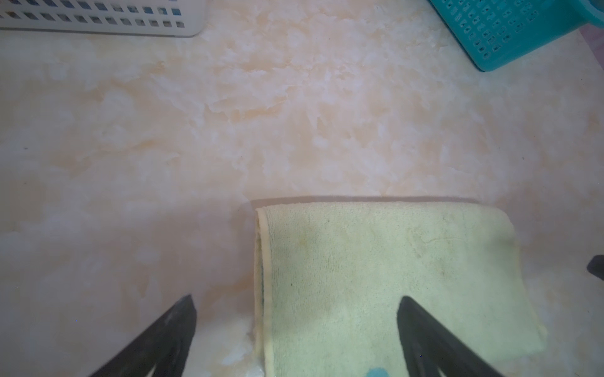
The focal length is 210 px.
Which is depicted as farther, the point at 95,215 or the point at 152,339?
the point at 95,215

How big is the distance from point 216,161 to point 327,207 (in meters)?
0.104

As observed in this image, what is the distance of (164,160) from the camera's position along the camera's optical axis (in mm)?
178

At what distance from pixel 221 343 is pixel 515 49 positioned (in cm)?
43.4

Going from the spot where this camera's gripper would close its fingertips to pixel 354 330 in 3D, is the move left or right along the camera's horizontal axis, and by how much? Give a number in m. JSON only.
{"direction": "right", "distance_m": 0.047}

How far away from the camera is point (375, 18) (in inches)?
11.17

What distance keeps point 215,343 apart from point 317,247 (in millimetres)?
99

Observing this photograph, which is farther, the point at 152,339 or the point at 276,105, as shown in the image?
the point at 276,105

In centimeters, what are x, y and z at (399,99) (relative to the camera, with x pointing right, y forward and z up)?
(12.7, 25.6, 10.0)

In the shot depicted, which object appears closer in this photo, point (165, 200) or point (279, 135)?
point (165, 200)

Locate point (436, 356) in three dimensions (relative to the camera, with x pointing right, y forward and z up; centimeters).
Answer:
(4.7, 6.9, -5.2)

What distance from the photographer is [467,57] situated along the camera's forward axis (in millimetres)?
308

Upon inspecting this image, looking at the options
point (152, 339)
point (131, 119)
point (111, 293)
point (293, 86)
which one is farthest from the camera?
point (293, 86)

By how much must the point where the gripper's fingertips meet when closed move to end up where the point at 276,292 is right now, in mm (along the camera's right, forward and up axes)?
(-13, 61, -21)

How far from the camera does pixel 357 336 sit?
0.164 metres

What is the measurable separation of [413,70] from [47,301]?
0.406 m

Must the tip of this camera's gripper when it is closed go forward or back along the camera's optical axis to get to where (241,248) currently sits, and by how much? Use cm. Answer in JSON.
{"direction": "forward", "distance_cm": 8.0}

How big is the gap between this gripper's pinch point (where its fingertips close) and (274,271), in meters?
0.065

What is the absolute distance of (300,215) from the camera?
0.569 ft

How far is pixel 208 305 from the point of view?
15.9 cm

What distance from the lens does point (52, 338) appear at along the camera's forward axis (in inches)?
5.32

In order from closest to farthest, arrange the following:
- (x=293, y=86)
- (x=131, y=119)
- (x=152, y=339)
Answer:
(x=152, y=339) → (x=131, y=119) → (x=293, y=86)

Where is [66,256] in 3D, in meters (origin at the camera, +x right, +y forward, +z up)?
(-0.160, 0.147, -0.045)

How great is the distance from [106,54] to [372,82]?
0.270 metres

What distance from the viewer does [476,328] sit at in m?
0.187

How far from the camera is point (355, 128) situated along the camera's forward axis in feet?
0.756

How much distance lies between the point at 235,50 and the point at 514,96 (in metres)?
0.395
